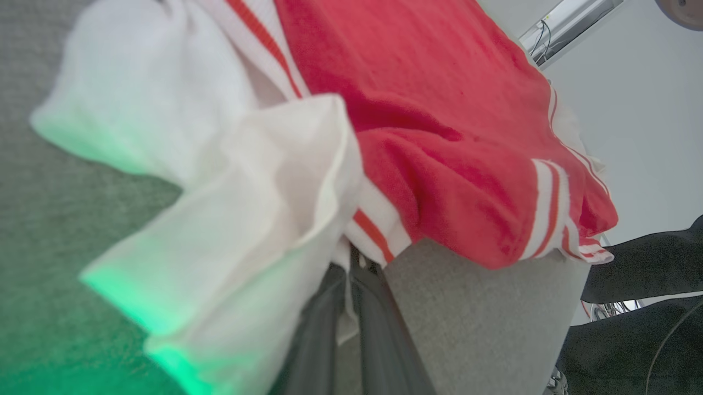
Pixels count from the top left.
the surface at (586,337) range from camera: 50.2 cm
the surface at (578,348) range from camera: 49.3 cm
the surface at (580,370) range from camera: 47.4 cm
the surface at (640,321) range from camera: 47.0 cm
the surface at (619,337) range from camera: 47.3 cm
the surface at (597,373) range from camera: 46.1 cm
